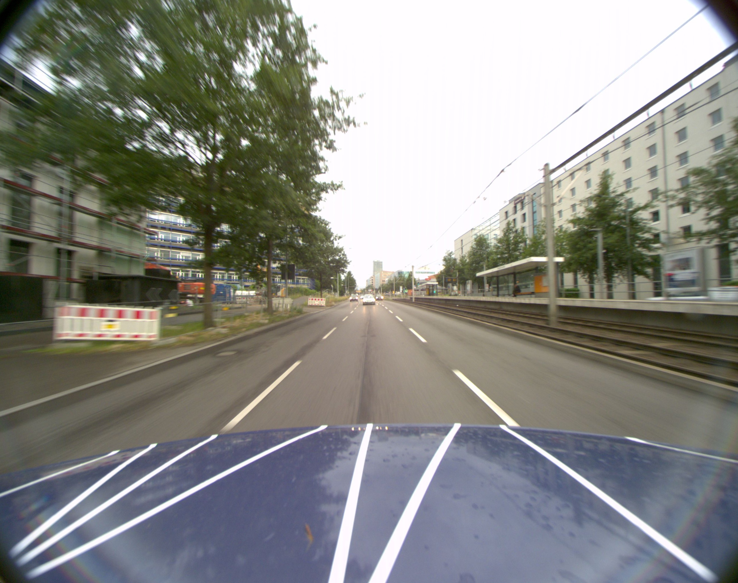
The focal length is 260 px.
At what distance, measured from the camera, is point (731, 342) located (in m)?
7.71

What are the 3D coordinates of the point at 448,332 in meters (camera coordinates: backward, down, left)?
(-10.31, 1.49, -3.12)

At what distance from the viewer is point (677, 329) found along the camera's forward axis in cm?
1022

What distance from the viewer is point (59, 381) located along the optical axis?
200 inches

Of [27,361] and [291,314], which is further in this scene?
[291,314]

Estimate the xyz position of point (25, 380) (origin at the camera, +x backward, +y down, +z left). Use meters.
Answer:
(-5.09, 1.69, 6.78)

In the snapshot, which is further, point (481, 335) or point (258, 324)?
point (258, 324)

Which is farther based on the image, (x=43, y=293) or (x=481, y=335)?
(x=43, y=293)

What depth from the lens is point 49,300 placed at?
532 inches

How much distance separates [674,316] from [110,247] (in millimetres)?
29728

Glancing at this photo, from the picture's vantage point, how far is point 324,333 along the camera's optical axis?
11.0m

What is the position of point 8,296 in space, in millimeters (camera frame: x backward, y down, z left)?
(-10011, 82, 13992)

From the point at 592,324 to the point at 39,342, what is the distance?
71.1 feet

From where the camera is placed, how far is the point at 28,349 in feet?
24.2

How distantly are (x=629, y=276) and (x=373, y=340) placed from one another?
34.4m

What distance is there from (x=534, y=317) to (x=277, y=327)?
15.9 m

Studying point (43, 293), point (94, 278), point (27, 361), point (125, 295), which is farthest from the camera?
point (125, 295)

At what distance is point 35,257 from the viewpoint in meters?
13.0

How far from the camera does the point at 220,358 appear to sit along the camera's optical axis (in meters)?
7.24

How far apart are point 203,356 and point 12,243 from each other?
13795 millimetres

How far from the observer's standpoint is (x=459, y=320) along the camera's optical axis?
13.5 metres

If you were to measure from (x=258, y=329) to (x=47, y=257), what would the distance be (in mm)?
12285

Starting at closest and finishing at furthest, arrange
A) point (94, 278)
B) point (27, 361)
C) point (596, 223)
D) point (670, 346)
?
1. point (27, 361)
2. point (670, 346)
3. point (94, 278)
4. point (596, 223)
